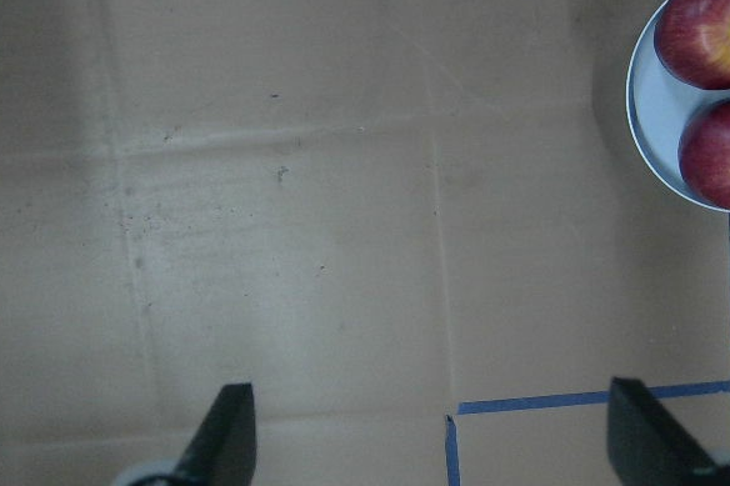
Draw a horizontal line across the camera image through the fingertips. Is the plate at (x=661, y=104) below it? No.
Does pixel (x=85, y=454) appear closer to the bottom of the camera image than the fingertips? Yes.
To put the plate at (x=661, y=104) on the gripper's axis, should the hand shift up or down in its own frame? Up.
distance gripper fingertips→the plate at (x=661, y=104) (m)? 0.36 m.
